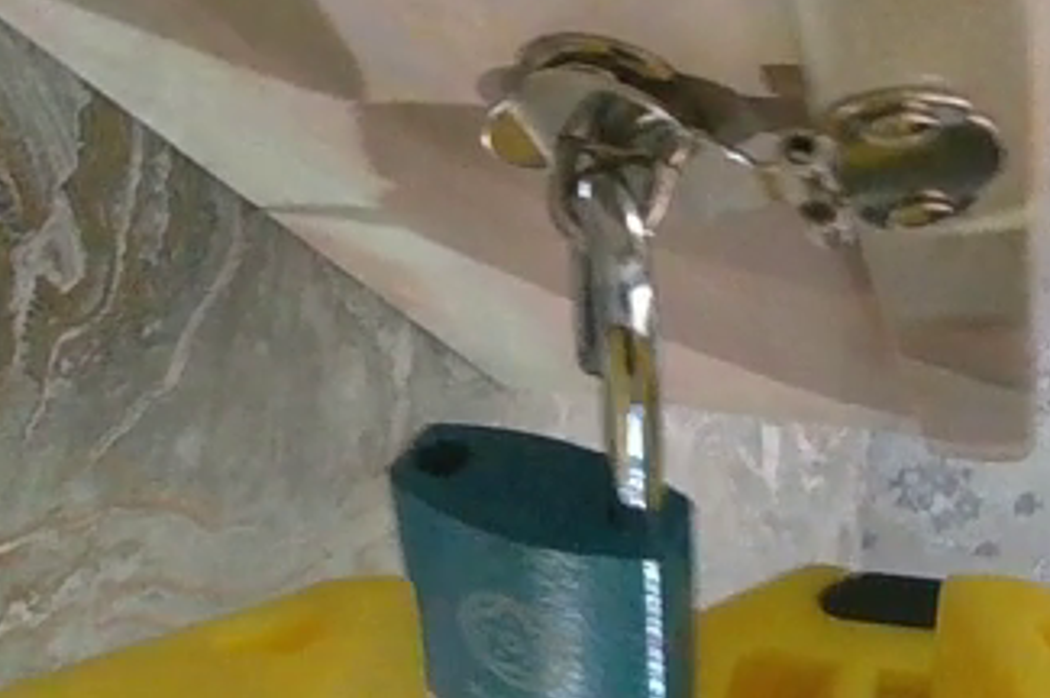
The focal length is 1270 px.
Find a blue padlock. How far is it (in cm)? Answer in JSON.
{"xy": [554, 589], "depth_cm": 8.2}
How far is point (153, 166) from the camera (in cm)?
12.9
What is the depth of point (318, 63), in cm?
10.2
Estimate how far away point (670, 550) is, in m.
0.084
